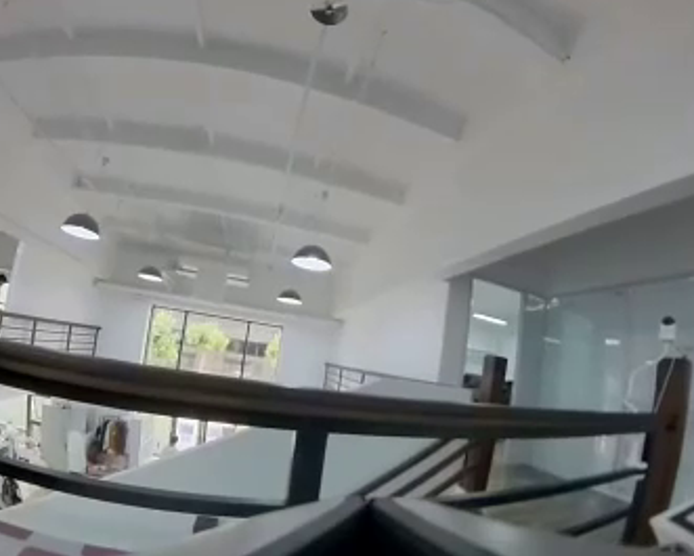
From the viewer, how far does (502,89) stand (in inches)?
105.48

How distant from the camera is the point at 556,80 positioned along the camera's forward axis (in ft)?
6.767

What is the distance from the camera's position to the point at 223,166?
4.078m

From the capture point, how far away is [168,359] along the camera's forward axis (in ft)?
15.002

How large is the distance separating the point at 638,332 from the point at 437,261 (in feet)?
8.103

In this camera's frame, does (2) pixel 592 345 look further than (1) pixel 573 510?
Yes

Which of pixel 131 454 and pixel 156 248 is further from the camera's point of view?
pixel 156 248

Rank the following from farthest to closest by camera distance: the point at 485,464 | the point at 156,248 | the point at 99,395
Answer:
the point at 156,248 > the point at 485,464 > the point at 99,395

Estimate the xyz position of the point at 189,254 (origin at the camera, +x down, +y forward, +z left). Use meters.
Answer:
(-0.472, 5.360, 2.767)

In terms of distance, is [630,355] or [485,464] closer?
[485,464]

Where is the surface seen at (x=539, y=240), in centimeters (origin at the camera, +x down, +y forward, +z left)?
(-33.5, 223.5, -147.1)

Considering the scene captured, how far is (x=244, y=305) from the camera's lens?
522.4 cm

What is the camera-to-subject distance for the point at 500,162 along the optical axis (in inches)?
104.59

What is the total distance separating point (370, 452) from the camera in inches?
78.32

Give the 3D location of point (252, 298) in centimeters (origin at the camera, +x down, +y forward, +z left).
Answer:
(33.0, 527.6, 160.3)

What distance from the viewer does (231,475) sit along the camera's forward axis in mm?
1616

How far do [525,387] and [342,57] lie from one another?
4289 millimetres

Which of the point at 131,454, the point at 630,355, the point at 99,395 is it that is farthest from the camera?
the point at 131,454

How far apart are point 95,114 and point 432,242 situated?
177.34 inches

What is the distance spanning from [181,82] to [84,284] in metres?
3.847

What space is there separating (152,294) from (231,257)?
1515 millimetres

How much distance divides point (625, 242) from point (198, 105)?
4.675 m

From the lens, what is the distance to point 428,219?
3781 millimetres
